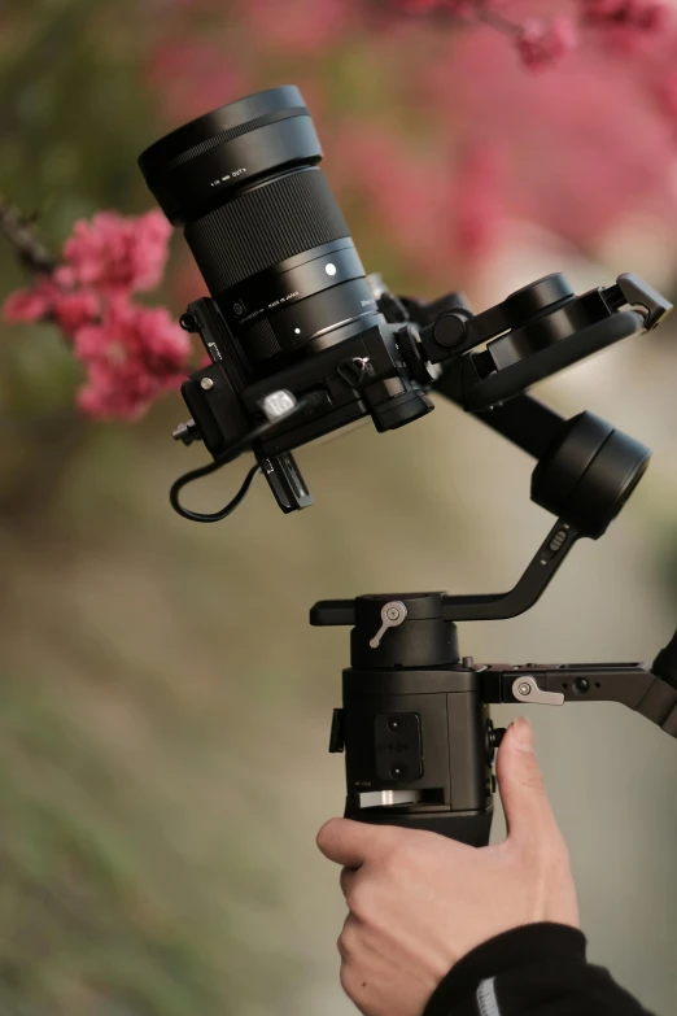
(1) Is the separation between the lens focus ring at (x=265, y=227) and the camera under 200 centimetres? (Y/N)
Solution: Y
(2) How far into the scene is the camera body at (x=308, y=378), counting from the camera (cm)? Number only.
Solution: 64.5
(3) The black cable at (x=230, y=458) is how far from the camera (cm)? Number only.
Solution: 65.5
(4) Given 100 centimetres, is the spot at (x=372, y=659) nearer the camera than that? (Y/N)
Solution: Y
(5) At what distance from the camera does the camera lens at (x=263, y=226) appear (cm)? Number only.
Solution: 66.1
